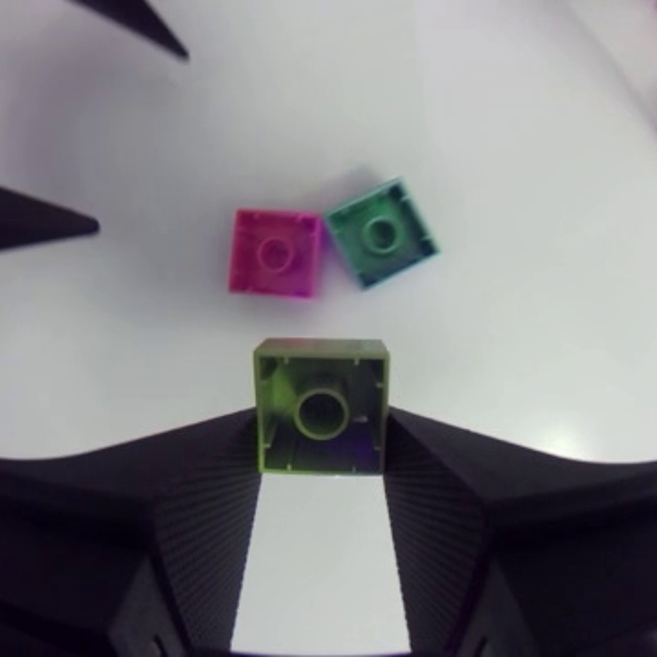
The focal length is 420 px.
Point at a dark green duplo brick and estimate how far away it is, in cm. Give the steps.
Pixel: (385, 243)
Opposite edges: (341, 253), (418, 215)
Apparent size = sqrt((418 - 341)^2 + (253 - 215)^2) = 86 px
Physical size ≈ 3.1 cm
Depth = focal length * physical size / apparent size = 420 * 3.1 / 86 = 15.1 cm
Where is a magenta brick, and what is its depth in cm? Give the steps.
Pixel: (276, 234)
Opposite edges: (272, 294), (279, 210)
Apparent size = sqrt((279 - 272)^2 + (294 - 210)^2) = 84 px
Physical size ≈ 3.1 cm
Depth = focal length * physical size / apparent size = 420 * 3.1 / 84 = 15.5 cm
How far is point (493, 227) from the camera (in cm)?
15.9
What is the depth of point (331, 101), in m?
0.167
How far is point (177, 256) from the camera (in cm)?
17.5
